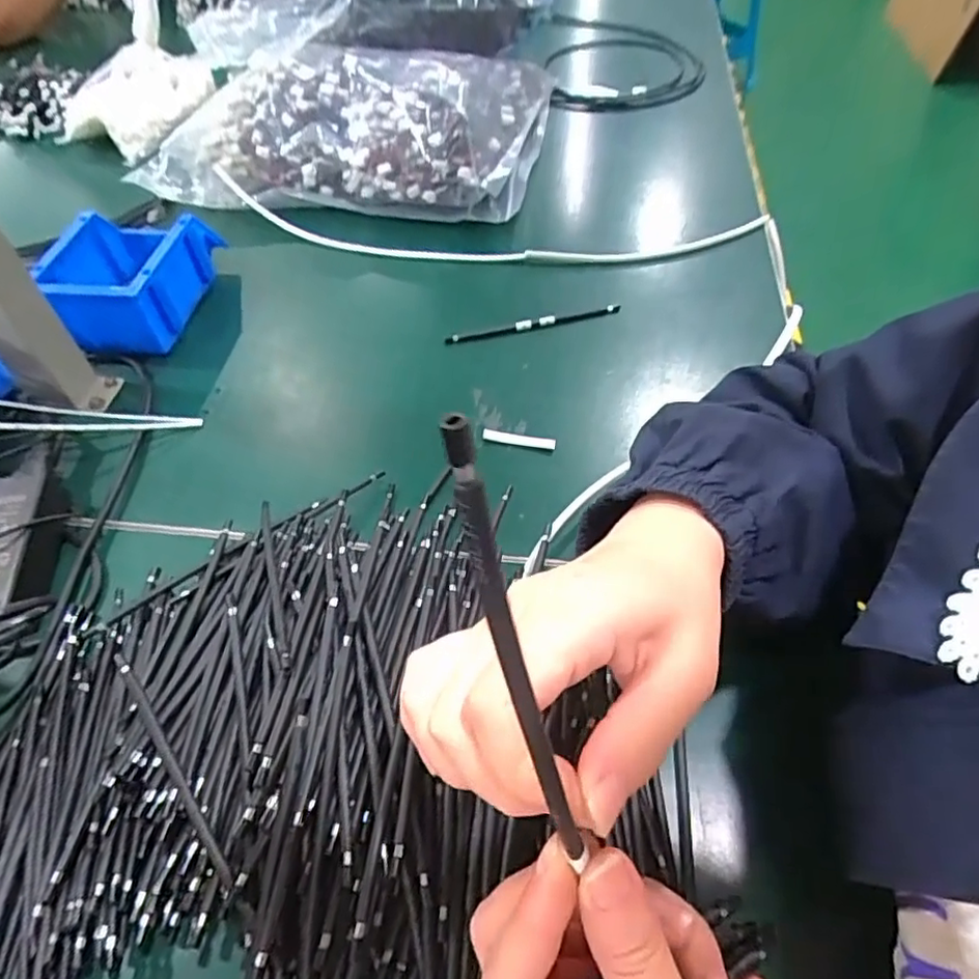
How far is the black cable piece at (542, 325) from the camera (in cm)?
58.2
